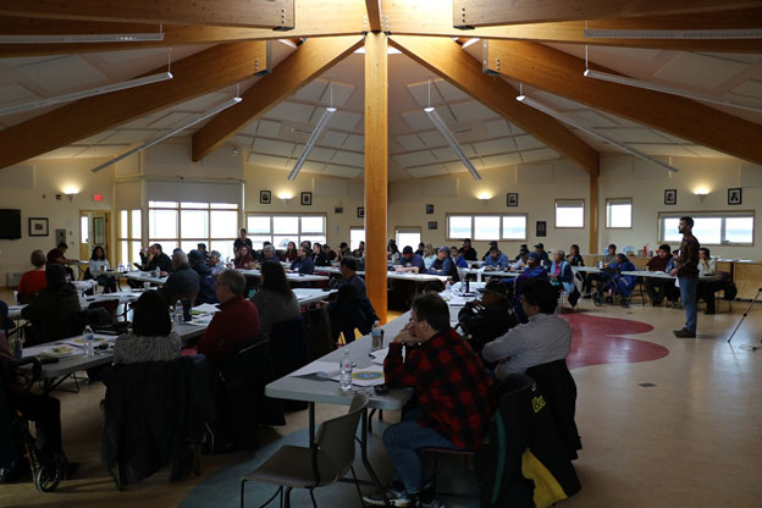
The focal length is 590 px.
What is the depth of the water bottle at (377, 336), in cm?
386.9
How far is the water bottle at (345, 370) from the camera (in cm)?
302.6
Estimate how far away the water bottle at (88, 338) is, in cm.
392.4
